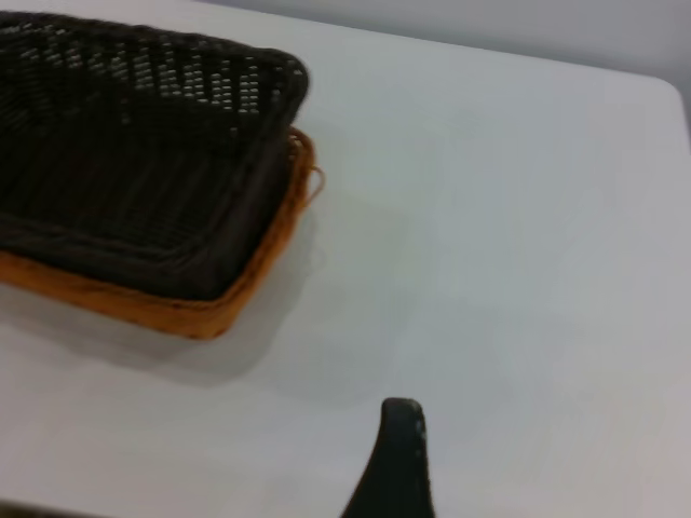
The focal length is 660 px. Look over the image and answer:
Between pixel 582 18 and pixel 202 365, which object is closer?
pixel 202 365

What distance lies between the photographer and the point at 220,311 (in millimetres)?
466

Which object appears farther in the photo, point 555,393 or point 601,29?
point 601,29

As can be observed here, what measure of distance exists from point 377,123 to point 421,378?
28.2cm

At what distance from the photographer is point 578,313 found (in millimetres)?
553

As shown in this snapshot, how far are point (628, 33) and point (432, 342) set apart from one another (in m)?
0.452

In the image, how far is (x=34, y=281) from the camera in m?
0.490

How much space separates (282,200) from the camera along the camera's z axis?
1.769 ft

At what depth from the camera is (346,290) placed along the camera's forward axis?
55.2cm

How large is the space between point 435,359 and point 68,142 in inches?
15.17

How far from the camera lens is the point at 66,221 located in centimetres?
56.2

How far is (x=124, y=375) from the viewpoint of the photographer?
500 mm

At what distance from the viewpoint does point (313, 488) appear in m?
0.460

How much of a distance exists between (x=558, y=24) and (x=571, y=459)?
49.0 cm

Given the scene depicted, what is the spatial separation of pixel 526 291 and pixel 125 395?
0.334 m

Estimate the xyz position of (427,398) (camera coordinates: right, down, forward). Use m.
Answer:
(0.066, 0.102, 0.501)

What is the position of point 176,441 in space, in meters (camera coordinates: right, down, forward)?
(-0.117, 0.127, 0.473)

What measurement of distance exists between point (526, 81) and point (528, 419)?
39.3cm

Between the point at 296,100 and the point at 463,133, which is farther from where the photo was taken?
the point at 463,133

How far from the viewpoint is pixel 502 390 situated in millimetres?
509

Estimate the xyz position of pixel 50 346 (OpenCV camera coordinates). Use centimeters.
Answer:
(-22.3, 6.3, 51.0)
